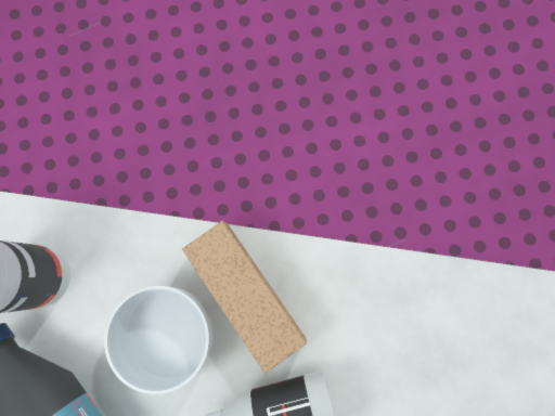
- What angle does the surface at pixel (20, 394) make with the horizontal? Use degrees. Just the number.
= 32
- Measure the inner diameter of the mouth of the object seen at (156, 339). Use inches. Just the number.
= 3.0
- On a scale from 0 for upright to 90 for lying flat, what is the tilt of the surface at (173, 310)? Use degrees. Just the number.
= 90
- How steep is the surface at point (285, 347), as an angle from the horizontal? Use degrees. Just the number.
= 0
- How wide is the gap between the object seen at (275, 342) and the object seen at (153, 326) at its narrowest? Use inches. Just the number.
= 0.5
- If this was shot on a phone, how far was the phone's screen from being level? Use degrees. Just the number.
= 8
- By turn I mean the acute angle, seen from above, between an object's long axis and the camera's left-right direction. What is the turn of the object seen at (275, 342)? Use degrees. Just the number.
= 55
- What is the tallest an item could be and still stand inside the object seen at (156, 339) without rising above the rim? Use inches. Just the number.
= 1.5
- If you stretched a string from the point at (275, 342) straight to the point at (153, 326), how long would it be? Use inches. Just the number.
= 4.4
